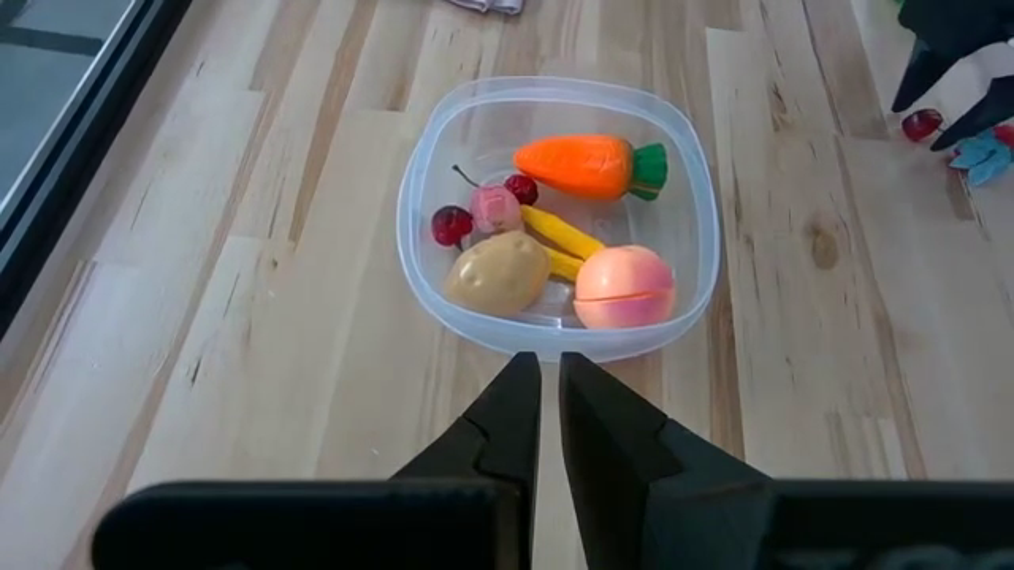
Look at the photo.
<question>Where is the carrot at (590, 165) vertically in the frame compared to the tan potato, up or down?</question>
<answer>Up.</answer>
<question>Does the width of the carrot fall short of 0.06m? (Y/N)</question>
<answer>Y.</answer>
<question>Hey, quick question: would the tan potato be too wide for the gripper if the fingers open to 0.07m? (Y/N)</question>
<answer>N.</answer>
